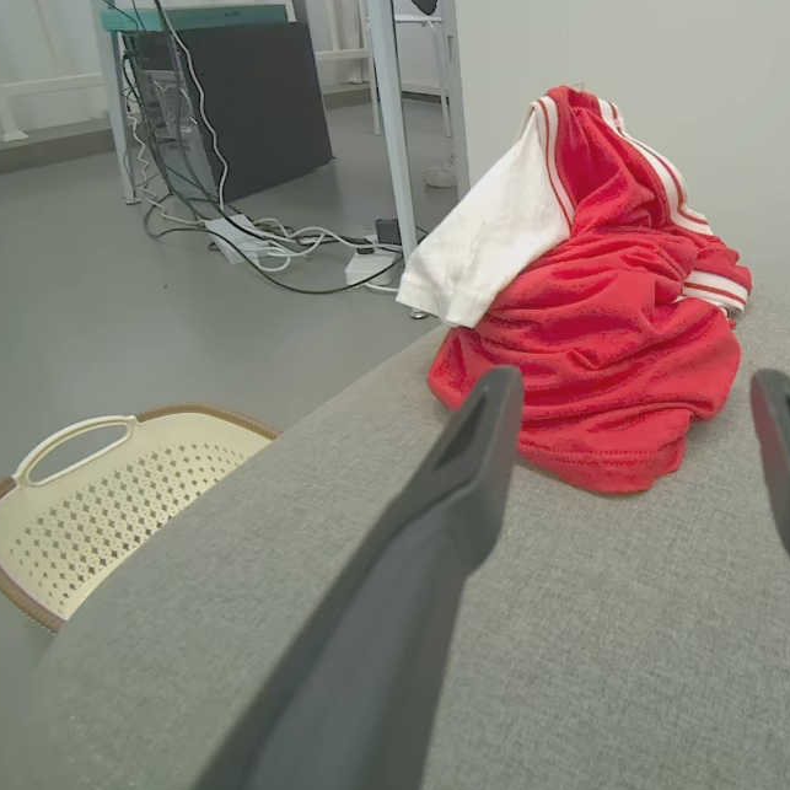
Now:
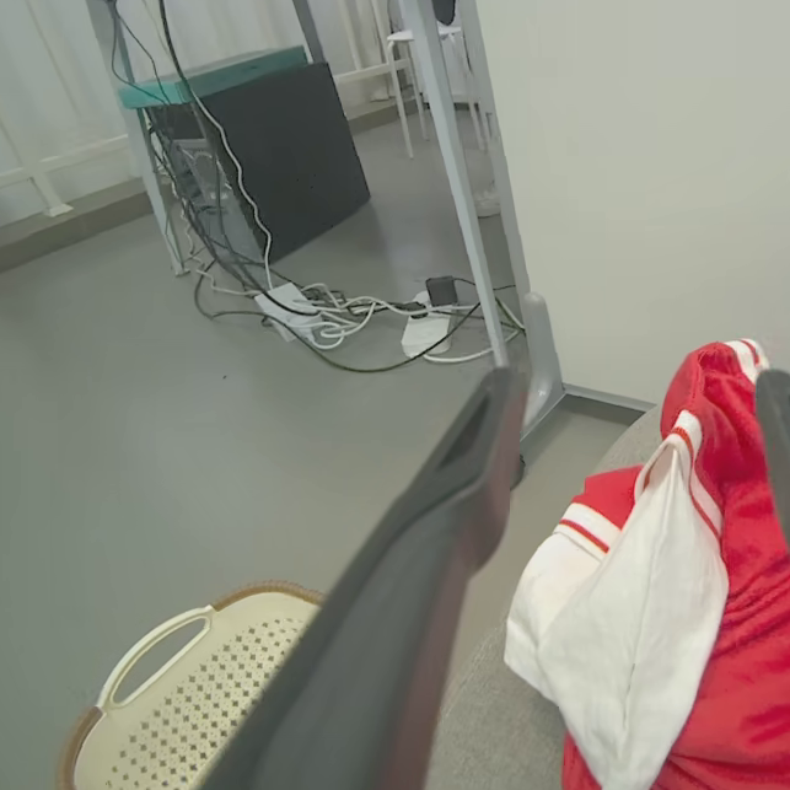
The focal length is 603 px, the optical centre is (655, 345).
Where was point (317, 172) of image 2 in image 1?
[283, 123]
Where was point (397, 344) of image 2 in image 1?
[340, 273]
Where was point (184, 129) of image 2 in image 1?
[158, 61]
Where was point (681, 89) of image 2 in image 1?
[618, 25]
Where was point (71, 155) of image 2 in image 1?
[35, 84]
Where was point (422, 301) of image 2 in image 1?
[369, 239]
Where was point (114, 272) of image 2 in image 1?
[63, 197]
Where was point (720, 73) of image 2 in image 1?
[650, 13]
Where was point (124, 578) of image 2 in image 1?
[42, 440]
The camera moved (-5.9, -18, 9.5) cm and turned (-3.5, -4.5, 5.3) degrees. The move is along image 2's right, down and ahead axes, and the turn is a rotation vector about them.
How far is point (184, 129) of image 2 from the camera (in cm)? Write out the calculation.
In image 1: (158, 61)
Lens distortion: too large to triangulate
Depth by eye ≈ 148.3 cm
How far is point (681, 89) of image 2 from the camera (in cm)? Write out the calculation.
In image 1: (618, 25)
Lens distortion: small
With the camera's turn undone = (618, 25) rotated by (3.5, 4.5, -5.3) degrees = (633, -20)
Parallax in y = -20 − 89 = -109 px
Pixels from centre = -20 − 345 = -365 px
Depth = (focal length × move down − pixels from centre × move ahead) ÷ parallax = (603 × (-18) − (-365) × 9.5) ÷ (-109) = (-10854 − (-3467.5)) ÷ (-109) = -7386.5 ÷ (-109) = 67.8 cm
